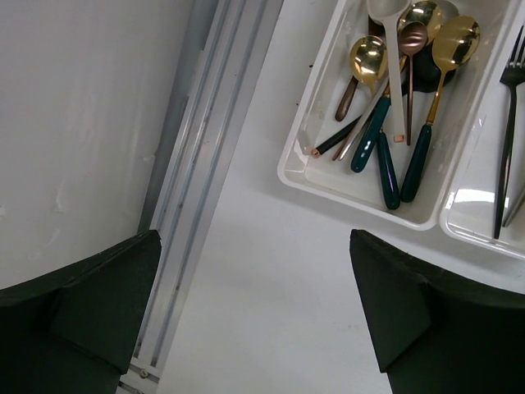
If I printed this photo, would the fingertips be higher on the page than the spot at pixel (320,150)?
No.

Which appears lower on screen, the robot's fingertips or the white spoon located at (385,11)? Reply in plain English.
The robot's fingertips are lower in the picture.

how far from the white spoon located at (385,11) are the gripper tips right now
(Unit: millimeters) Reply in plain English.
Roughly 316 millimeters.

